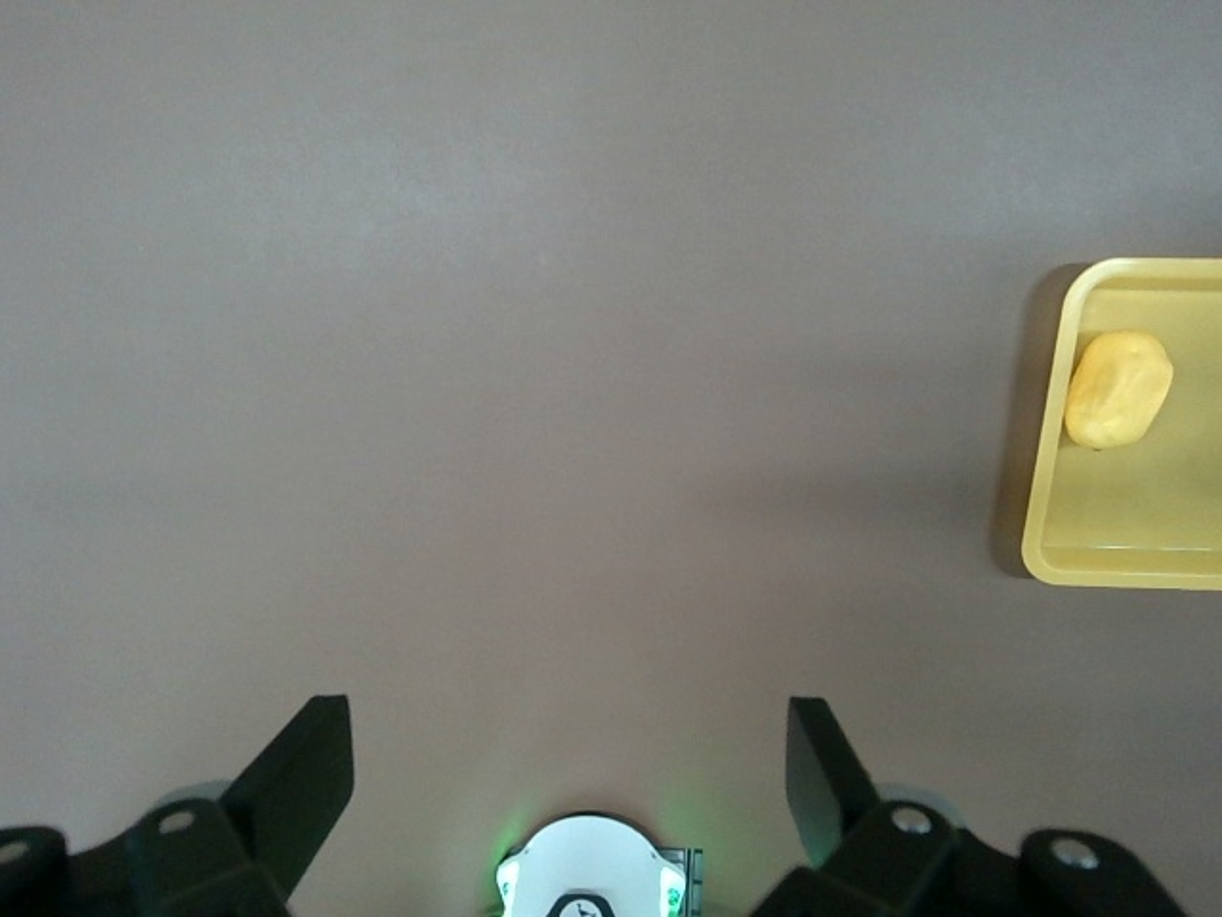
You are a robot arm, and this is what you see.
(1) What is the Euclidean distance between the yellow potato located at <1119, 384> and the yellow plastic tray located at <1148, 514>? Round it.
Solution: Just about 14 cm.
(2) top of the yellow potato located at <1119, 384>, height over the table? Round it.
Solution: It reaches 4 cm.
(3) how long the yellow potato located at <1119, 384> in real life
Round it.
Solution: That's around 9 cm.
